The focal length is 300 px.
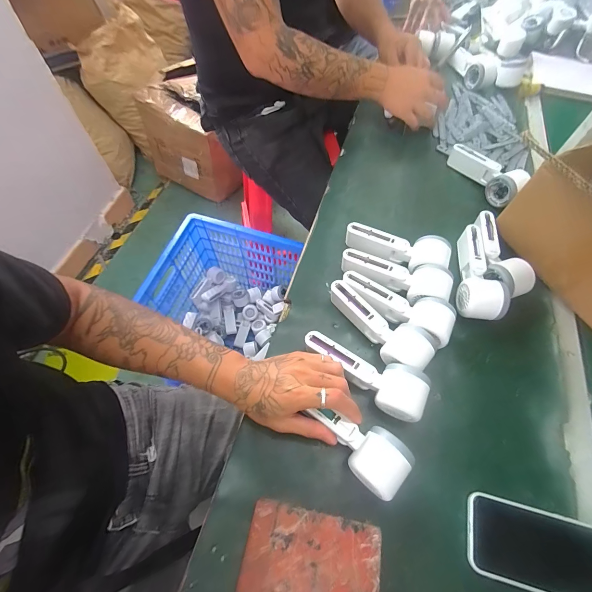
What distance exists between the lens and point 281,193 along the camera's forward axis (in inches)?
31.73

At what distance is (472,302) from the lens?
1.377 ft

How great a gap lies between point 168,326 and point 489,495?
0.432 meters

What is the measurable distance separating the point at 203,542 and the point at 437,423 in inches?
12.00

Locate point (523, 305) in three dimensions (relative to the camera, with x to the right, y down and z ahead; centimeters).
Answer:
(35.1, 1.5, 44.3)

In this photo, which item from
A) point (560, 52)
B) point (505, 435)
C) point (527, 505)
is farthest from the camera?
point (560, 52)

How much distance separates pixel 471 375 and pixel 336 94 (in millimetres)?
571

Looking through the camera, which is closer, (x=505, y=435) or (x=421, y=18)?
(x=505, y=435)

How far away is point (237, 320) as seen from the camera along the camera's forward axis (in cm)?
122.3

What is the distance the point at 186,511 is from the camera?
48.7 centimetres

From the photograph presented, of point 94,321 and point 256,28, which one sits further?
point 256,28

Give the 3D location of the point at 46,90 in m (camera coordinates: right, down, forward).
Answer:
(-0.815, -0.675, 1.046)

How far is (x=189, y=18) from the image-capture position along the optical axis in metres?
0.660

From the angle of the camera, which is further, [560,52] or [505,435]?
[560,52]

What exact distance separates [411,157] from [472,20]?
27.2 cm

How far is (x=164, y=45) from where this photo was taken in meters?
1.807

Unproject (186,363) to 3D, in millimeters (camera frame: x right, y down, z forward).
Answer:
(-129, 81, 364)

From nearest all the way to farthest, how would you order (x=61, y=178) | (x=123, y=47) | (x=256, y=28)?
(x=256, y=28), (x=61, y=178), (x=123, y=47)

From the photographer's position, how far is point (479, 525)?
32.4 centimetres

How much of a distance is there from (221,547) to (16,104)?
1.374 m

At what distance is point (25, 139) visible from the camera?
1076mm

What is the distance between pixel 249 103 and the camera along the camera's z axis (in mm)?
764

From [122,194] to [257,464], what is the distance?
1.512m
